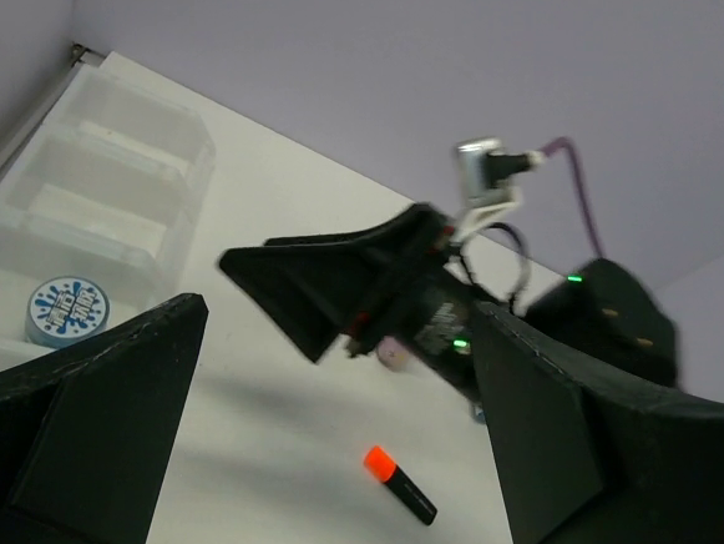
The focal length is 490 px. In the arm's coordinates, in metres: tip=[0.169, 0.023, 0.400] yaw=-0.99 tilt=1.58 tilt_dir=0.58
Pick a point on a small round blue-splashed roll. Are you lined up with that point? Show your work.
Small round blue-splashed roll: at (67, 307)
Spot straight below the gripper: (108, 529)
Error right in the image ≈ -0.093 m
Error up in the image ≈ 0.151 m
Image right, in the arm's axes = (cos(yaw), sin(yaw)) = (cos(-0.99), sin(-0.99)) = (0.549, -0.836)
Image up, in the arm's axes = (-sin(yaw), cos(yaw)) = (0.836, 0.549)
Move = error right × image right + error up × image up = -0.093 × (0.549, -0.836) + 0.151 × (0.836, 0.549) = (0.075, 0.161) m
New position = tip + move = (0.169, 0.023) + (0.075, 0.161) = (0.244, 0.184) m
Distance to move = √(0.075² + 0.161²) = 0.178 m
Lined up (within 0.02 m)? 0.178 ≥ 0.02, so no
